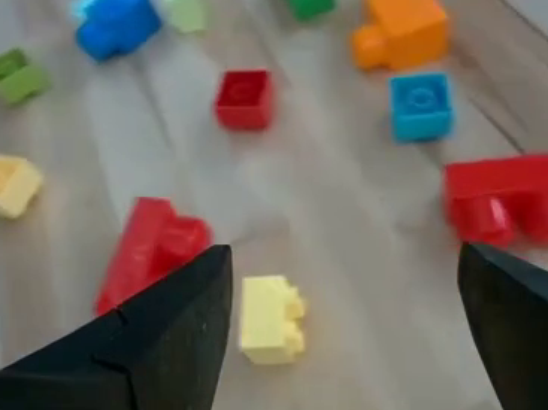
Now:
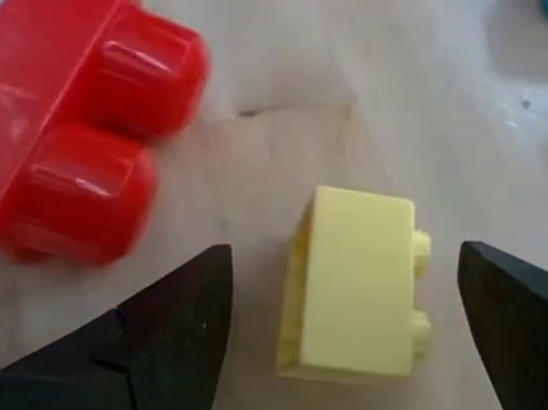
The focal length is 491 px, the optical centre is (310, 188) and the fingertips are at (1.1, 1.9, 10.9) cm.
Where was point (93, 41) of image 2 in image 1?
[156, 235]
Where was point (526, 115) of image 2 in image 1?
[382, 205]
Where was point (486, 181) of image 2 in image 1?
[358, 249]
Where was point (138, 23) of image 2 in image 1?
[173, 222]
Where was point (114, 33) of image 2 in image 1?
[164, 229]
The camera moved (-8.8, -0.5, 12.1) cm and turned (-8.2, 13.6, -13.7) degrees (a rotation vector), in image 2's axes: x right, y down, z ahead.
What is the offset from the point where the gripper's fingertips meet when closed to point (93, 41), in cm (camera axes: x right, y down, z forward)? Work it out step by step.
In image 1: (156, 235)
Lens distortion: small
Without the rotation = (156, 235) rotated by (8.2, -13.6, 13.7) degrees = (16, 109)
Disparity in x = 16 - 93 = -77 px
Pixels from centre = 16 - 310 = -294 px
Depth = (focal length * move right - pixels from centre * move ahead) / disparity = (491 * (-8.8) - (-294) * 12.1) / (-77) = (-4320.8 - (-3557.4)) / (-77) = -763.4 / (-77) = 9.9 cm
Right of the camera = (x - centre x) * depth / focal length = (93 - 310) * 9.9 / 491 = -4.4 cm
Down from the camera = (y - centre y) * depth / focal length = (41 - 188) * 9.9 / 491 = -3.0 cm
From the fingertips = (right, down, depth) - fingertips = (-4.4, -3.0, 9.9) - (1.1, 1.9, 10.9) = (-5.5, -4.9, -1.0) cm
Is that point where the fingertips would close? no
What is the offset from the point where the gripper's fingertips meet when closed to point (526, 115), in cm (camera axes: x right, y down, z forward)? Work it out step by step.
In image 1: (382, 205)
Lens distortion: small
Without the rotation = (382, 205) rotated by (8.2, -13.6, 13.7) degrees = (268, 138)
Disparity in x = 268 - 526 = -258 px
Pixels from centre = 268 - 310 = -42 px
Depth = (focal length * move right - pixels from centre * move ahead) / disparity = (491 * (-8.8) - (-42) * 12.1) / (-258) = (-4320.8 - (-508.2)) / (-258) = -3812.6 / (-258) = 14.8 cm
Right of the camera = (x - centre x) * depth / focal length = (526 - 310) * 14.8 / 491 = 6.5 cm
Down from the camera = (y - centre y) * depth / focal length = (115 - 188) * 14.8 / 491 = -2.2 cm
From the fingertips = (right, down, depth) - fingertips = (6.5, -2.2, 14.8) - (1.1, 1.9, 10.9) = (5.4, -4.1, 3.9) cm
Is that point where the fingertips would close? no
